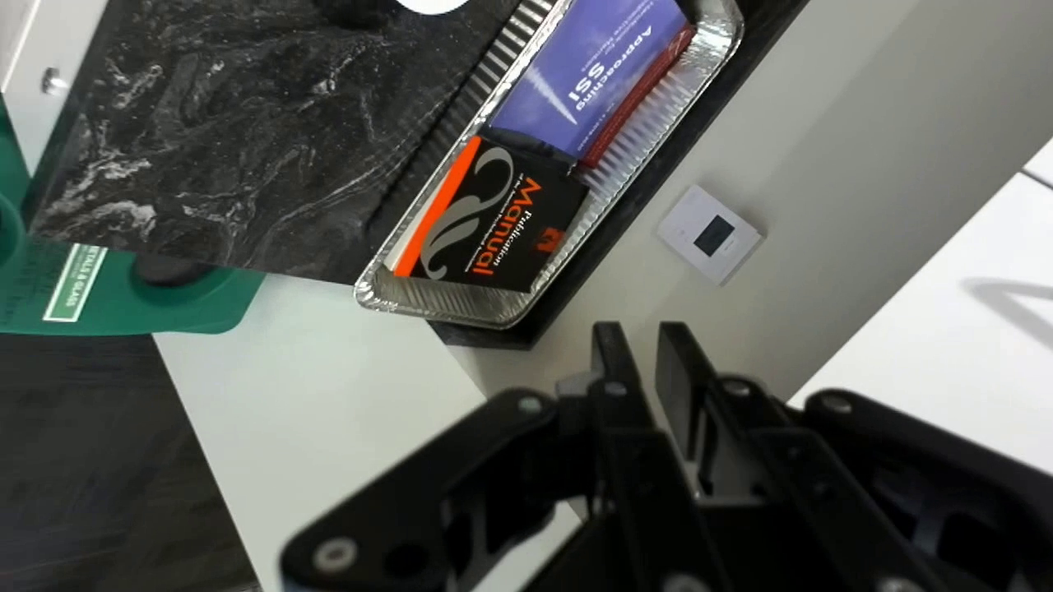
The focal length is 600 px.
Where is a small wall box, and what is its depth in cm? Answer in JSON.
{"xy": [703, 228], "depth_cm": 79.6}
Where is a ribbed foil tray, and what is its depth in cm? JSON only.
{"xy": [440, 301], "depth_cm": 78.8}
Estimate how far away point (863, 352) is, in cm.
42.6
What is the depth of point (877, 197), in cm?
69.9
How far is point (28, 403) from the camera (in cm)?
178.2
